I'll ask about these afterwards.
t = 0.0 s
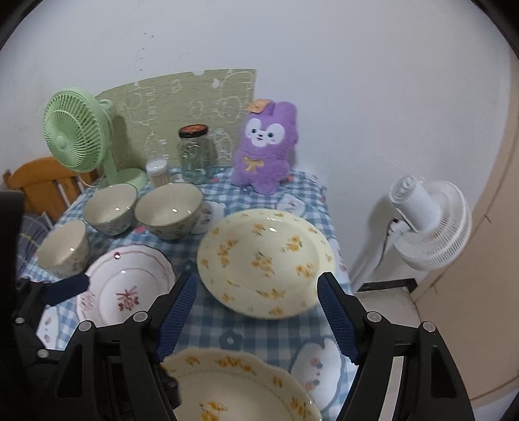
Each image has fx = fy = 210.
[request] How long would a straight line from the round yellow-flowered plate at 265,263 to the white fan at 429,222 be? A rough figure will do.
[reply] approximately 47 cm
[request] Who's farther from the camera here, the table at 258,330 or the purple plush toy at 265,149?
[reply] the purple plush toy
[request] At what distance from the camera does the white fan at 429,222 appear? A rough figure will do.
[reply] approximately 42 cm
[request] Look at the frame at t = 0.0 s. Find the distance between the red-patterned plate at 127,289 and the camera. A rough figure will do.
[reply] approximately 26 cm
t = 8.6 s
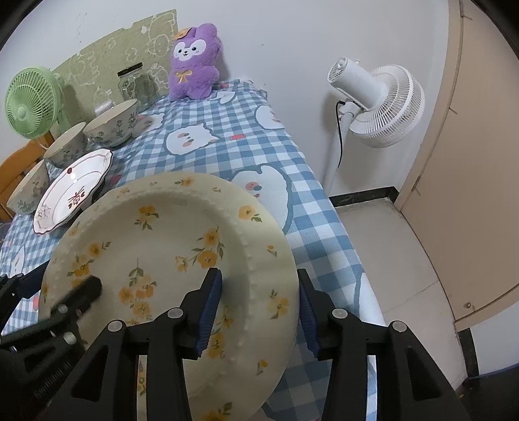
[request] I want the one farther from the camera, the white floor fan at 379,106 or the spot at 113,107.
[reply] the white floor fan at 379,106
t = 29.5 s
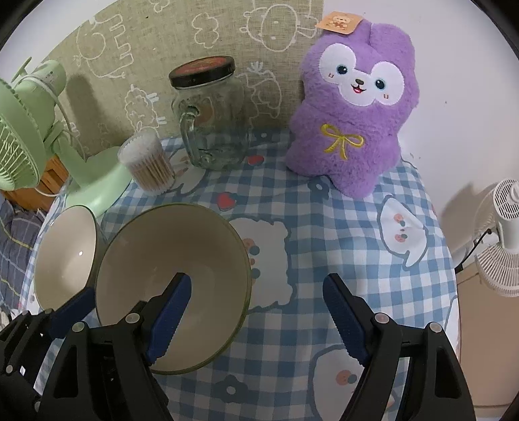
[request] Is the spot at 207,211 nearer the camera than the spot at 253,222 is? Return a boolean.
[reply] true
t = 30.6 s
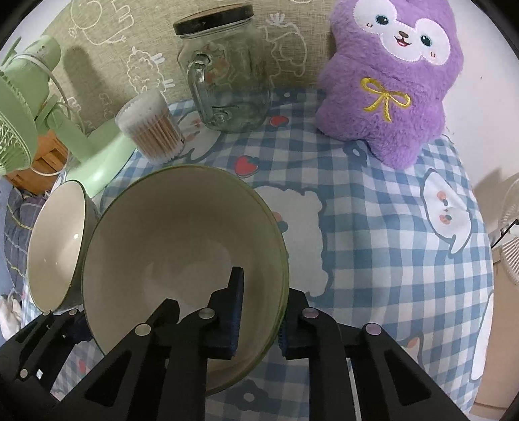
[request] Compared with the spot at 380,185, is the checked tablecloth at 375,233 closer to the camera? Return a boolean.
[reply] true
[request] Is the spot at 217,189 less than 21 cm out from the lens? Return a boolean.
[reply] true
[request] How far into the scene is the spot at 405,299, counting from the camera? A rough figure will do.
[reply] approximately 12 cm
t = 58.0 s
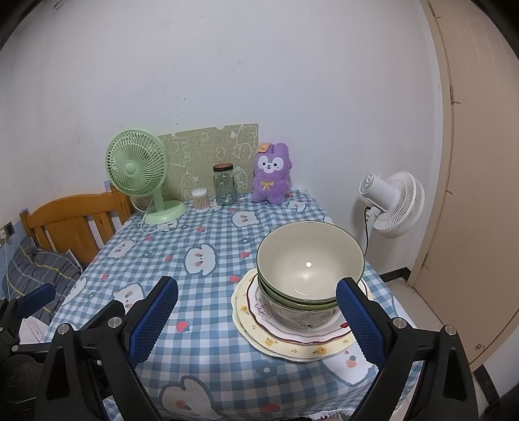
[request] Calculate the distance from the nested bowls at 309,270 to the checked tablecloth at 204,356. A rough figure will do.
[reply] approximately 19 cm
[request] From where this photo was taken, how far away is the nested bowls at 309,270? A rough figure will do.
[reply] approximately 26 cm
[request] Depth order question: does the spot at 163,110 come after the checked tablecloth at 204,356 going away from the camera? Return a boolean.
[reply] true
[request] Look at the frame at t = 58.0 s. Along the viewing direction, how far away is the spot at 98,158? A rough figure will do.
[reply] approximately 67 cm
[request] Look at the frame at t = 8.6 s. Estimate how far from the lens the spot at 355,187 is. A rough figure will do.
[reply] approximately 105 cm
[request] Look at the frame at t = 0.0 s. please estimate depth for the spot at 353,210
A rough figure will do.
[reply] approximately 66 cm
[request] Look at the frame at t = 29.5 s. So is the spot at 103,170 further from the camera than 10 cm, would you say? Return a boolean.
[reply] true
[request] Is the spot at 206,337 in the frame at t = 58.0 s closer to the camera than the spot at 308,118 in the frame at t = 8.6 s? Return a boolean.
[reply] true
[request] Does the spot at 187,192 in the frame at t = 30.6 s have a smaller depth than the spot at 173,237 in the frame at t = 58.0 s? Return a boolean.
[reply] true
